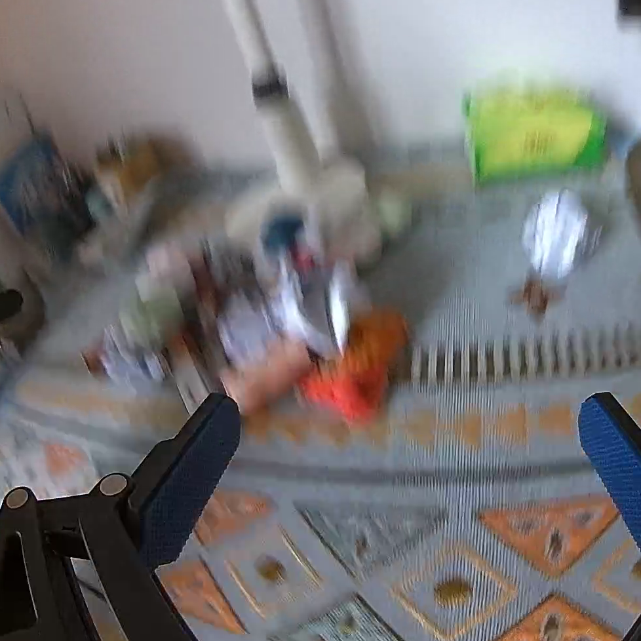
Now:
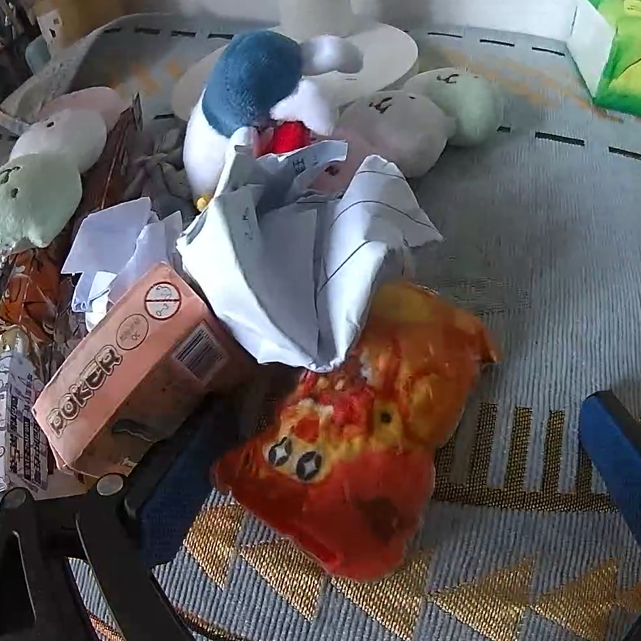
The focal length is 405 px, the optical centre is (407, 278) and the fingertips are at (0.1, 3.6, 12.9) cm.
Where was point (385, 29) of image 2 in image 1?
[344, 163]
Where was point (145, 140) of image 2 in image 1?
[219, 264]
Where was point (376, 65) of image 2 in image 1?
[342, 192]
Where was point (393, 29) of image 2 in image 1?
[349, 161]
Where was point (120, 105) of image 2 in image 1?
[192, 244]
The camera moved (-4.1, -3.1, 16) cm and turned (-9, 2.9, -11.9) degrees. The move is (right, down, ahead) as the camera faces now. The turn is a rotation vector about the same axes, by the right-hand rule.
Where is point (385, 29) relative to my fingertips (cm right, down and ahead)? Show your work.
Same point in image 1: (344, 163)
Lens distortion: too large to triangulate
Estimated depth ~ 23.9 cm
Right of the camera ~ -1.5 cm
Down from the camera ~ -17.1 cm
From the fingertips = (right, down, depth) - fingertips = (-1.5, -17.1, 23.9) - (0.1, 3.6, 12.9) = (-1.6, -20.7, 11.0) cm
Between the fingers? no
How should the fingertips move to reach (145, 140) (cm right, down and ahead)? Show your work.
Same point in image 1: (219, 264)
Lens distortion: too large to triangulate
Estimated depth ~ 18.0 cm
Right of the camera ~ -14.5 cm
Down from the camera ~ -7.7 cm
From the fingertips = (right, down, depth) - fingertips = (-14.5, -7.7, 18.0) - (0.1, 3.6, 12.9) = (-14.6, -11.3, 5.1) cm
Between the fingers? no
